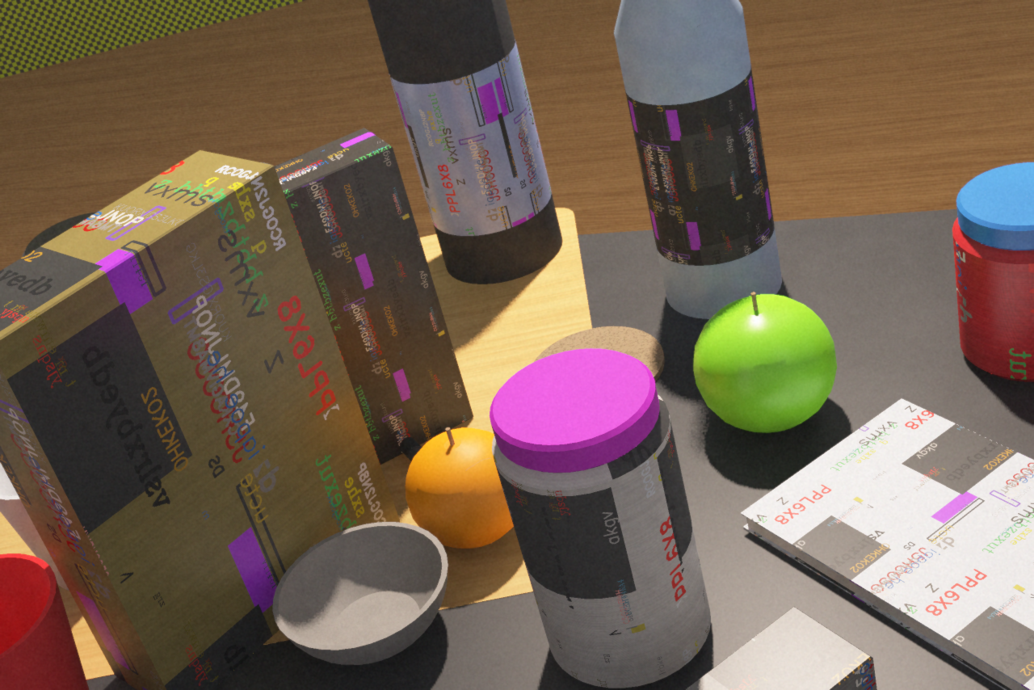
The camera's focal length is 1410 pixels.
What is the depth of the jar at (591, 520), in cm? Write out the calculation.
Physical size ≈ 7.6 cm
Edge pixels: (517, 536), (686, 500)
Apparent size = sqrt((686 - 517)^2 + (536 - 500)^2) = 173 px
Depth = focal length * physical size / apparent size = 1410 * 7.6 / 173 = 61.9 cm
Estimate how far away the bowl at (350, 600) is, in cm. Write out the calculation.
Physical size ≈ 8.9 cm
Edge pixels: (284, 634), (445, 554)
Apparent size = sqrt((445 - 284)^2 + (634 - 554)^2) = 180 px
Depth = focal length * physical size / apparent size = 1410 * 8.9 / 180 = 69.7 cm
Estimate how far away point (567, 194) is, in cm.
267.8
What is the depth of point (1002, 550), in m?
0.659
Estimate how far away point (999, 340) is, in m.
0.761
